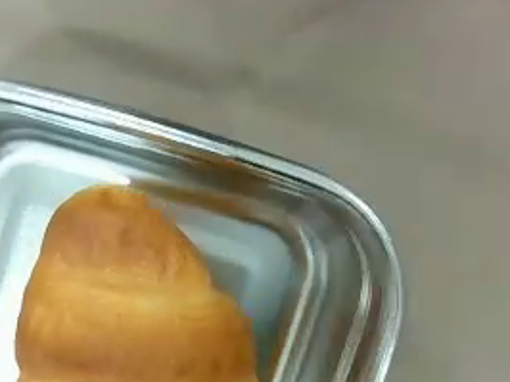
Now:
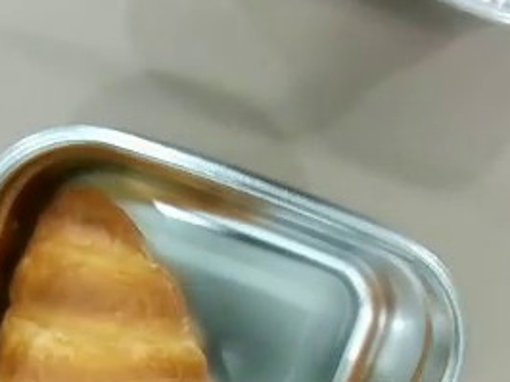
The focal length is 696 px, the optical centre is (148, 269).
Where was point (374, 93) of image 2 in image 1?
[306, 35]
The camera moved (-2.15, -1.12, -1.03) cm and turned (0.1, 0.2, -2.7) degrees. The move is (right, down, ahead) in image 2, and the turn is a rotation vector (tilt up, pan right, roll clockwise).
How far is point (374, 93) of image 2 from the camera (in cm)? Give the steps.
In image 1: (306, 35)
Lens distortion: too large to triangulate
Depth by eye ≈ 20.3 cm
